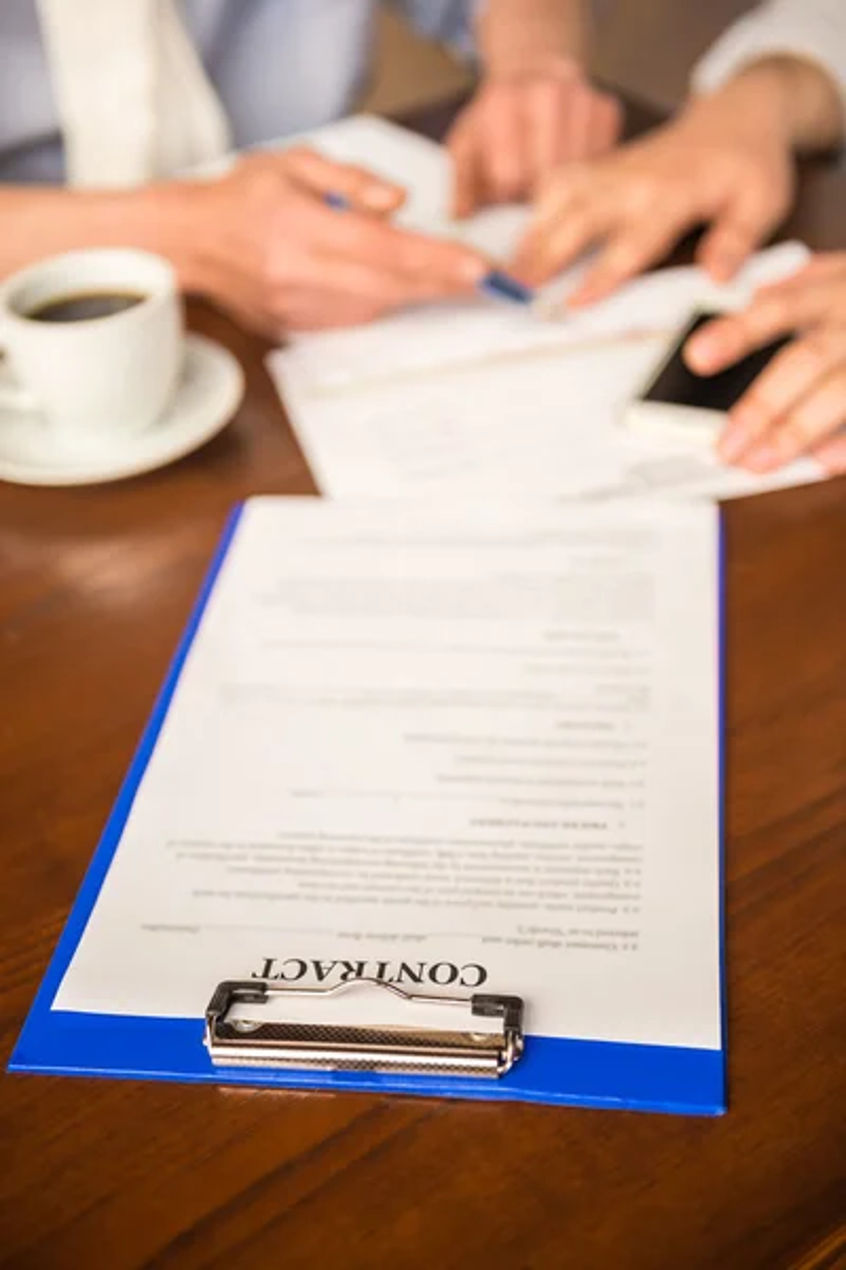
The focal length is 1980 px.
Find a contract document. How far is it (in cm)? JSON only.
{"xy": [426, 796], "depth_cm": 72.4}
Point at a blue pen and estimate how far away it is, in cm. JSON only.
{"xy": [489, 280], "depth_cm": 99.8}
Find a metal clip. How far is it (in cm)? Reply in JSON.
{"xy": [358, 1038], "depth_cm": 65.2}
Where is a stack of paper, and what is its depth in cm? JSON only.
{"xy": [502, 373], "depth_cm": 95.7}
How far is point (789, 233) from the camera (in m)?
1.06
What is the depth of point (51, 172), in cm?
128.9
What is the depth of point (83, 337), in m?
0.87
